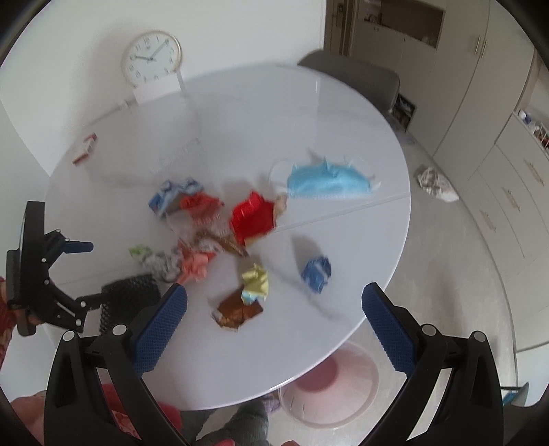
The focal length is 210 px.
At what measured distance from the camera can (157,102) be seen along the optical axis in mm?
617

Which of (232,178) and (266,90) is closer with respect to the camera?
(232,178)

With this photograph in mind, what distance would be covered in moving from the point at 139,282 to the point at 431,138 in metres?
2.16

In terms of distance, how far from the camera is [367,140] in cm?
45.3

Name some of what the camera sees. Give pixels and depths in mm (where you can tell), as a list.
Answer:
- blue face mask (326, 182): 356 mm
- small blue wrapper (316, 273): 272 mm
- crumpled bag (436, 182): 1275 mm
- pink translucent bin (329, 388): 545 mm
- round white table (309, 113): 510 mm
- round clock (151, 57)

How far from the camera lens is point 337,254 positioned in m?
0.32

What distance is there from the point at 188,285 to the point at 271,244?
145mm

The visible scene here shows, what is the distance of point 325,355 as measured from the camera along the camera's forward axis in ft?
0.80

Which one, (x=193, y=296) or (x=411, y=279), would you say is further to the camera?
(x=411, y=279)

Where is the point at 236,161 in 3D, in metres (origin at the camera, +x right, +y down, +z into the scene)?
(-0.077, -0.133, 0.420)

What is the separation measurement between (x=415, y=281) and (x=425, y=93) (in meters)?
1.59

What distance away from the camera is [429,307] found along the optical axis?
91.7 centimetres

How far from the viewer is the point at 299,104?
0.54 m

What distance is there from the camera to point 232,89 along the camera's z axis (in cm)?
60.8

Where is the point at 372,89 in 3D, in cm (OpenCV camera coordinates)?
(37.2, -51.6, 61.3)

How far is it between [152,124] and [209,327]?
613 millimetres

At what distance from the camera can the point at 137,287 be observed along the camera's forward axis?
26.9cm

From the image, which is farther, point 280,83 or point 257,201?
point 280,83
